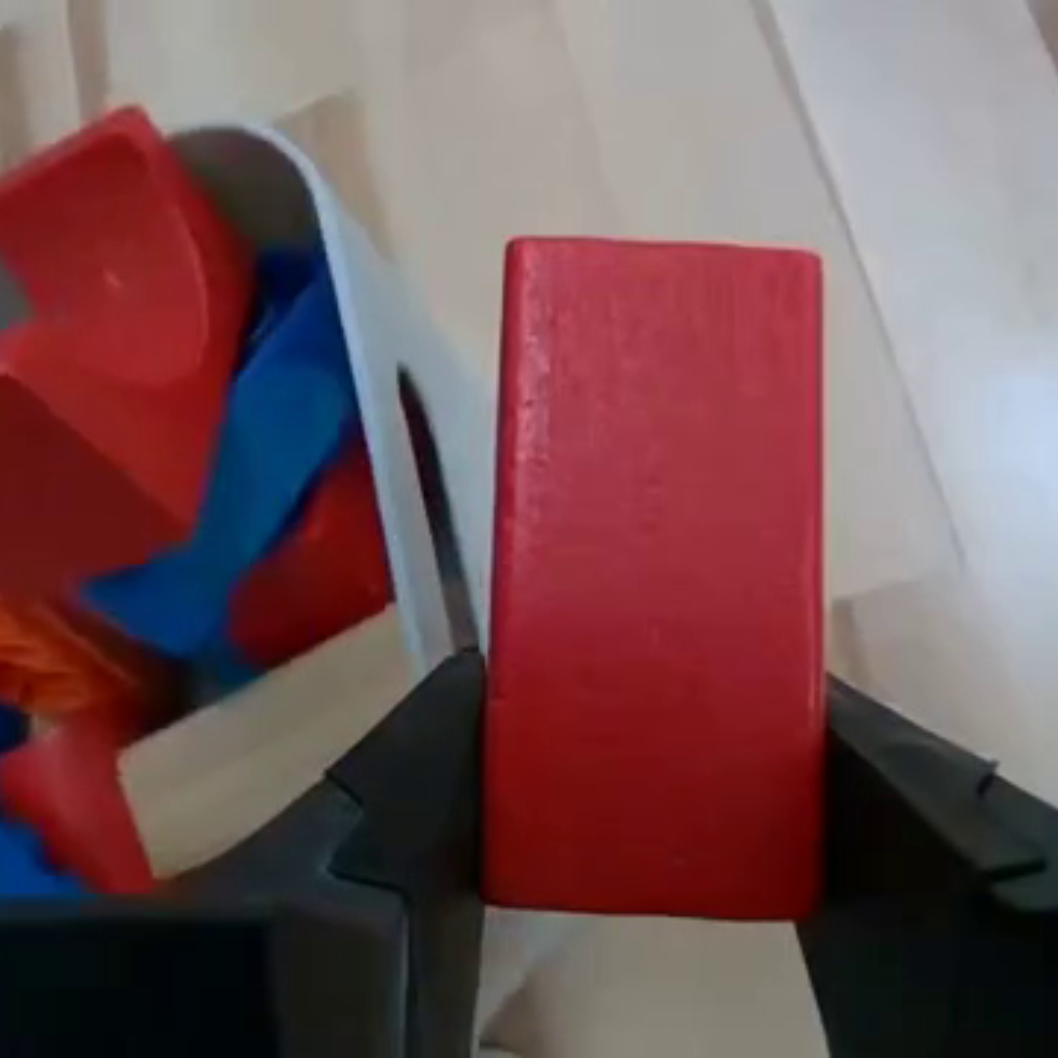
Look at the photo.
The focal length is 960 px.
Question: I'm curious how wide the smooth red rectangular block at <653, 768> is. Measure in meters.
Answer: 0.029 m or so.

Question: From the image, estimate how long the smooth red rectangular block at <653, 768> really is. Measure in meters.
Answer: Maybe 0.060 m.

